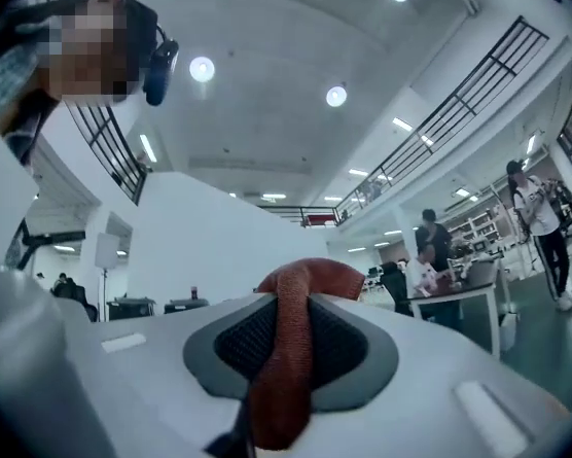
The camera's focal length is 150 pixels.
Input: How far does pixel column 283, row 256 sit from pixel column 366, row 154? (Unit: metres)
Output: 4.61
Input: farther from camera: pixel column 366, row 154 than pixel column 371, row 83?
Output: Yes
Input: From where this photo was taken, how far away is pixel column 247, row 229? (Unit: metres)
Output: 2.78
